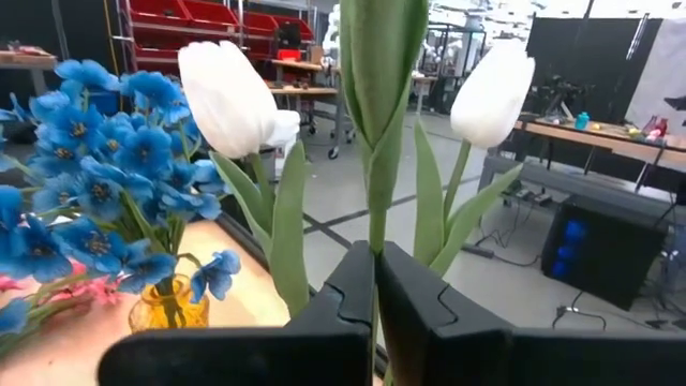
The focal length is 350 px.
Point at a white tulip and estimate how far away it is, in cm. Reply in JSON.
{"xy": [491, 95], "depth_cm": 15.4}
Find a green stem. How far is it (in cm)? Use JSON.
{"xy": [255, 160], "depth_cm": 14.9}
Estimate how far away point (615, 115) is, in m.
3.03
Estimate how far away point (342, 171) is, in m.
3.55
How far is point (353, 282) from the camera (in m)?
0.07
